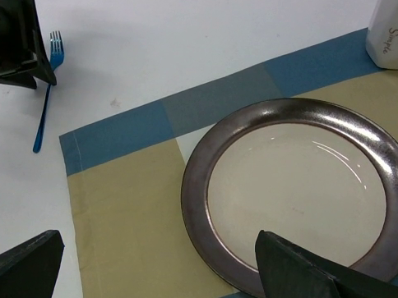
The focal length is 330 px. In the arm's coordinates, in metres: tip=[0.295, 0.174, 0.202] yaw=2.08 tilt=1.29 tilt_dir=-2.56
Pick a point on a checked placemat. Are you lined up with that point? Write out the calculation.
Checked placemat: pixel (135, 243)
Where the gripper would land if lowered straight down: (202, 292)
Offset right in the image: about -0.071 m
Offset up in the image: about 0.055 m
Image right, in the arm's axes = (cos(yaw), sin(yaw)) = (cos(2.08), sin(2.08)) = (-0.487, 0.873)
Image up, in the arm's axes = (-sin(yaw), cos(yaw)) = (-0.873, -0.487)
Move = offset right * image right + offset up * image up = -0.071 * (-0.487, 0.873) + 0.055 * (-0.873, -0.487) = (-0.013, -0.089) m
New position = tip + move = (0.295, 0.174) + (-0.013, -0.089) = (0.282, 0.085) m
Length of the move = sqrt((-0.013)^2 + (-0.089)^2) = 0.090 m
Lined up (within 0.02 m)? 0.090 >= 0.02, so no
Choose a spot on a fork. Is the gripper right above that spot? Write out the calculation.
Fork: pixel (47, 94)
Where the gripper would land if lowered straight down: (202, 292)
Offset right in the image: about -0.219 m
Offset up in the image: about 0.294 m
Image right, in the arm's axes = (cos(yaw), sin(yaw)) = (cos(2.08), sin(2.08)) = (-0.487, 0.873)
Image up, in the arm's axes = (-sin(yaw), cos(yaw)) = (-0.873, -0.487)
Move = offset right * image right + offset up * image up = -0.219 * (-0.487, 0.873) + 0.294 * (-0.873, -0.487) = (-0.150, -0.334) m
New position = tip + move = (0.295, 0.174) + (-0.150, -0.334) = (0.145, -0.160) m
Length of the move = sqrt((-0.150)^2 + (-0.334)^2) = 0.366 m
Lined up (within 0.02 m)? 0.366 >= 0.02, so no
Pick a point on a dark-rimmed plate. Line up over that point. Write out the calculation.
Dark-rimmed plate: pixel (299, 185)
Where the gripper would land if lowered straight down: (202, 292)
Offset right in the image: about 0.108 m
Offset up in the image: about 0.105 m
Image right, in the arm's axes = (cos(yaw), sin(yaw)) = (cos(2.08), sin(2.08)) = (-0.487, 0.873)
Image up, in the arm's axes = (-sin(yaw), cos(yaw)) = (-0.873, -0.487)
Move = offset right * image right + offset up * image up = 0.108 * (-0.487, 0.873) + 0.105 * (-0.873, -0.487) = (-0.144, 0.043) m
New position = tip + move = (0.295, 0.174) + (-0.144, 0.043) = (0.151, 0.217) m
Length of the move = sqrt((-0.144)^2 + 0.043^2) = 0.150 m
Lined up to begin with (within 0.02 m)? 0.150 >= 0.02, so no
